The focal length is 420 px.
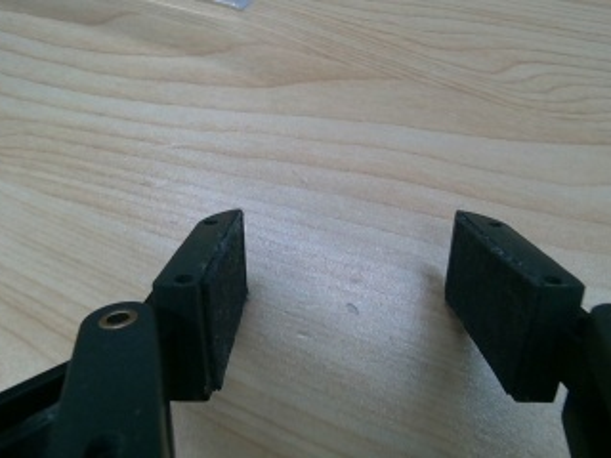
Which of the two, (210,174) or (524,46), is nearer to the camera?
(210,174)

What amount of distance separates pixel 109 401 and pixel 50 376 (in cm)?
2.1

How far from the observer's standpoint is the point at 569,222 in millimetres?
119

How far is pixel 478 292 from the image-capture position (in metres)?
0.082

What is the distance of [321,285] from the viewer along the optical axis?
0.365ft

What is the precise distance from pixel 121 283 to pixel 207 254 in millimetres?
51

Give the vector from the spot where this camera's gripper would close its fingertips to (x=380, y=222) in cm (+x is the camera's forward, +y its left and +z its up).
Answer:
(0.8, -1.1, 0.8)

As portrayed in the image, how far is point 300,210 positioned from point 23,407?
8.0 centimetres

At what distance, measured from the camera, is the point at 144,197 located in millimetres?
126

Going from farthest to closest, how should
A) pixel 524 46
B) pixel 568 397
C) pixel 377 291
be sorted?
pixel 524 46
pixel 377 291
pixel 568 397

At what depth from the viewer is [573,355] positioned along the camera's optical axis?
0.215 ft

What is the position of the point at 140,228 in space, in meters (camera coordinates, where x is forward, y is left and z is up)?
(0.121, 0.048, 0.000)

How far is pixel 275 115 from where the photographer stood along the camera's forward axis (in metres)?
0.140

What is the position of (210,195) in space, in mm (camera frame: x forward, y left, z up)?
(126, 28, 10)

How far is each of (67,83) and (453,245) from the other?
0.143m

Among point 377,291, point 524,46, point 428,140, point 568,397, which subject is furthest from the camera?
point 524,46

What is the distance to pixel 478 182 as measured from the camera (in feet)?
0.412

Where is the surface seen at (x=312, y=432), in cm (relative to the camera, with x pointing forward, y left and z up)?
(9.5, -0.2, -4.6)

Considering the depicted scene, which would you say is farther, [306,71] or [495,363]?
[306,71]

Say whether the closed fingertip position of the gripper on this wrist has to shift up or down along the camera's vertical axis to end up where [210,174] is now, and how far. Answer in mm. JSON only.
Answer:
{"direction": "up", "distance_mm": 23}

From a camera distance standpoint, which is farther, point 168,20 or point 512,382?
point 168,20

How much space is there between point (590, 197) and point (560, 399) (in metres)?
0.064

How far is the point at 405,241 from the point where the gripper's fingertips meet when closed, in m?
0.018

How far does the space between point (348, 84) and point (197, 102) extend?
5.3 cm

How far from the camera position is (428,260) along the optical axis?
0.114 meters

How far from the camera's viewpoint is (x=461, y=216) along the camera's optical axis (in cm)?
9.1

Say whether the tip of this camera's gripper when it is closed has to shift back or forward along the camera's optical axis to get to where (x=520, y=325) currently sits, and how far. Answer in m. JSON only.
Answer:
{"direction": "back", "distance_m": 0.043}
